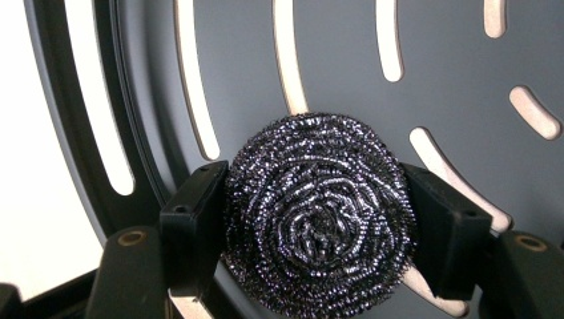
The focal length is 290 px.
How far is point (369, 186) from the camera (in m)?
0.067
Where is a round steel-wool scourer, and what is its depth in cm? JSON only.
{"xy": [319, 219], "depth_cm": 6.6}
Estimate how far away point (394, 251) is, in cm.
6.8
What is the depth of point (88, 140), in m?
0.094
